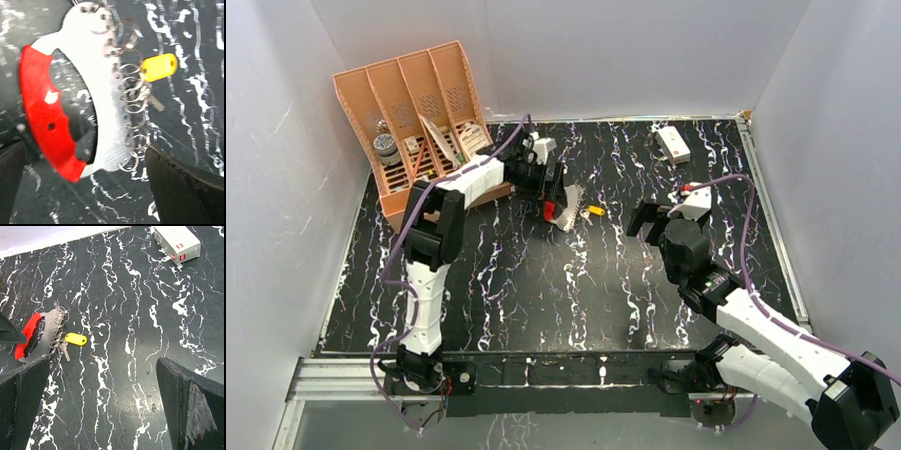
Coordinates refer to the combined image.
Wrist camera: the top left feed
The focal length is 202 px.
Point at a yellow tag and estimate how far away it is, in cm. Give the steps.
Pixel: (159, 66)
Endpoints: (156, 56), (163, 78)
Size in pixels = √((163 - 156)² + (78 - 56)²) = 23 px
Physical size ≈ 2.4 cm
Depth = focal length · physical size / size in pixels = 202 · 2.4 / 23 = 21.1 cm
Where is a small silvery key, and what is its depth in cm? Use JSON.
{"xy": [155, 103], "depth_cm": 21.4}
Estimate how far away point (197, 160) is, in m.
0.290
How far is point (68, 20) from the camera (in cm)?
14.3
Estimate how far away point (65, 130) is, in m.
0.162
